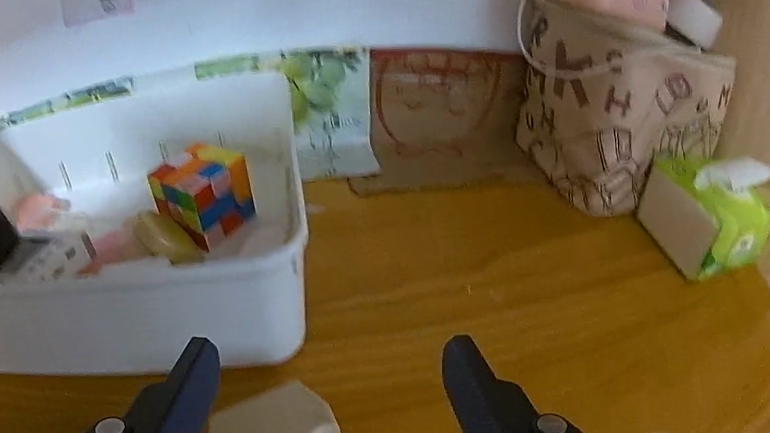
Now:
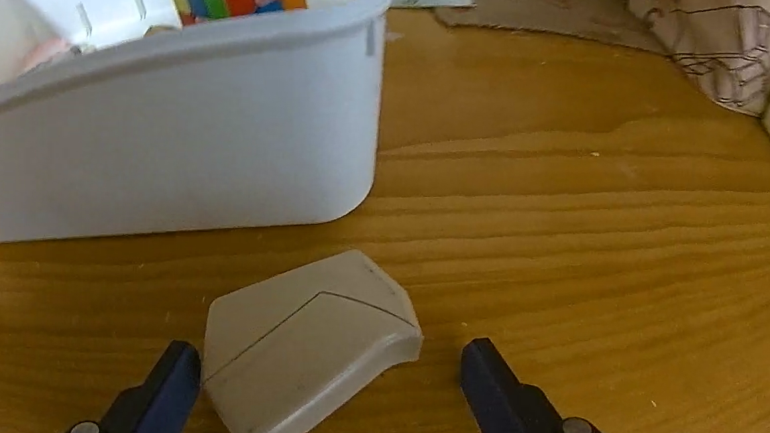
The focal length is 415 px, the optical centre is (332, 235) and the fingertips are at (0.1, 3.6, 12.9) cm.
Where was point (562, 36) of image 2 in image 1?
[453, 188]
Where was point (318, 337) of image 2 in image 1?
out of view
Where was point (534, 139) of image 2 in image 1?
[426, 284]
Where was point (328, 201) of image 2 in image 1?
[274, 351]
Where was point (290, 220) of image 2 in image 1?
[249, 363]
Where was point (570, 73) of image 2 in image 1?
[458, 220]
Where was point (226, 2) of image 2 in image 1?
[193, 199]
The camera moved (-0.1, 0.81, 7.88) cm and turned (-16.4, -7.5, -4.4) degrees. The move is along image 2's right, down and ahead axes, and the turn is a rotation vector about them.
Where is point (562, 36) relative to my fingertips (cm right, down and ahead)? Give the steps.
In image 1: (453, 188)
Lens distortion: too large to triangulate
Estimated depth ≈ 22.1 cm
Right of the camera ≈ 15.3 cm
Down from the camera ≈ -13.3 cm
Offset = (right, down, depth) − fingertips = (15.3, -13.3, 22.1) − (0.1, 3.6, 12.9) = (15.2, -16.9, 9.2) cm
If I closed now, would that point be between the fingertips? no
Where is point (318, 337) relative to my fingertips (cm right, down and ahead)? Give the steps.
In image 1: out of view, so can't triangulate
Estimated depth ≈ 10.5 cm
Right of the camera = (x − centre x) × depth / focal length = (318 − 332) × 10.5 / 415 = -0.4 cm
Down from the camera = (y − centre y) × depth / focal length = (337 − 235) × 10.5 / 415 = 2.6 cm
Offset = (right, down, depth) − fingertips = (-0.4, 2.6, 10.5) − (0.1, 3.6, 12.9) = (-0.5, -1.0, -2.4) cm
If I closed now, would that point be between the fingertips? maybe
